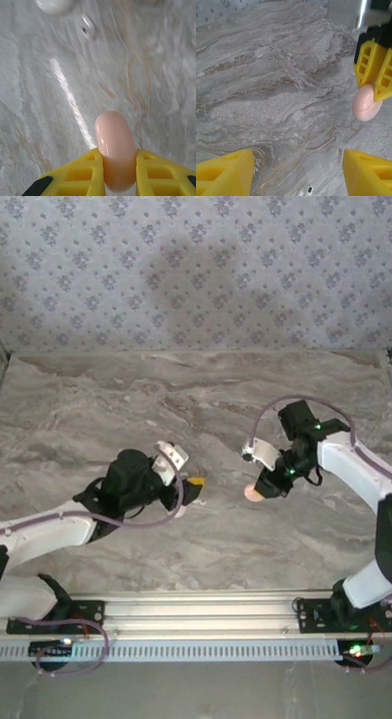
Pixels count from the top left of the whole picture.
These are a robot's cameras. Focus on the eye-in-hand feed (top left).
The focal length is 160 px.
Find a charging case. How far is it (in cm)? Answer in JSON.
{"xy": [113, 132], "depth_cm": 8.8}
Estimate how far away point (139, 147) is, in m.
0.172
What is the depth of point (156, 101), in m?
0.169
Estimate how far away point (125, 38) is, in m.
0.177
